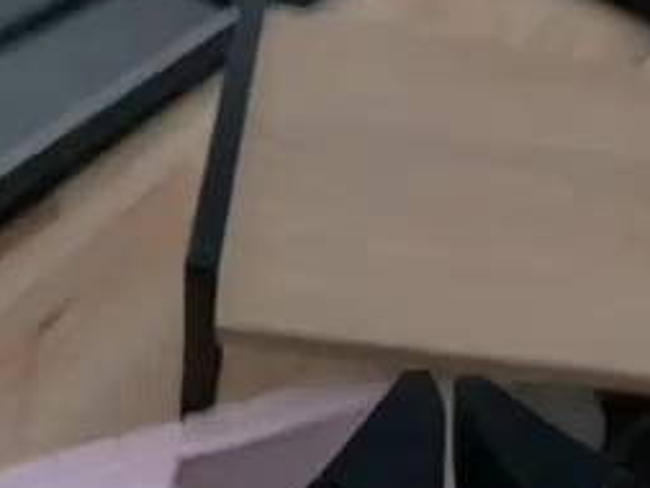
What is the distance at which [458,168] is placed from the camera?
1.199ft

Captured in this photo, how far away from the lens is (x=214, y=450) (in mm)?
312

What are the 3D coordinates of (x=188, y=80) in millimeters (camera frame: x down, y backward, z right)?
(-115, -601, -95)

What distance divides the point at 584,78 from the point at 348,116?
13.6 centimetres

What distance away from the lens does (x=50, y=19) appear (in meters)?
2.123

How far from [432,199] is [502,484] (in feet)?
0.910

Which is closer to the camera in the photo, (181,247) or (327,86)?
(327,86)

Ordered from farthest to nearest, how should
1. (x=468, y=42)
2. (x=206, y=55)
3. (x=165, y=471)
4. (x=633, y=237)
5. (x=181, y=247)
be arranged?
(x=206, y=55)
(x=181, y=247)
(x=468, y=42)
(x=633, y=237)
(x=165, y=471)

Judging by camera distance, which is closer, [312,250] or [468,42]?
[312,250]

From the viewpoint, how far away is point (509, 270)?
0.330 m

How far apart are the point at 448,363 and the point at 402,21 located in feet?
1.505

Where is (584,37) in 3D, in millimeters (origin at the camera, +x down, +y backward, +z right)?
(-182, -727, 230)

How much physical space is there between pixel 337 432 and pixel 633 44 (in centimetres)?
55.1

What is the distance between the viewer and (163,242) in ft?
1.660

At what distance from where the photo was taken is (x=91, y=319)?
463 mm

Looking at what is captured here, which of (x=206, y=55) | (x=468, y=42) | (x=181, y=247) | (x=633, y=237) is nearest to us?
(x=633, y=237)

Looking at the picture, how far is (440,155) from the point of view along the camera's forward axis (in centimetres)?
36.9

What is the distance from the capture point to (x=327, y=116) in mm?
375

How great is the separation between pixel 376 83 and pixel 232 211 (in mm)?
111

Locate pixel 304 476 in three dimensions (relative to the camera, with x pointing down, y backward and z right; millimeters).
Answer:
(91, -325, -8)

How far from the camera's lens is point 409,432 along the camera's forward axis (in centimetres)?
8.5

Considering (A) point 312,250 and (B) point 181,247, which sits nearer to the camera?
(A) point 312,250

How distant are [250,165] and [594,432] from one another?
0.666 feet
